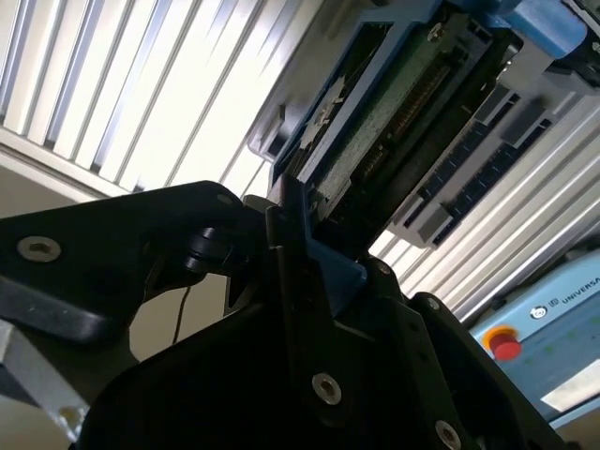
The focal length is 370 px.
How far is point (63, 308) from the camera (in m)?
0.062
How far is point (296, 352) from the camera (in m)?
0.068
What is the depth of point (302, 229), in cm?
11.0
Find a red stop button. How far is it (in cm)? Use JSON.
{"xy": [504, 346], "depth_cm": 38.6}
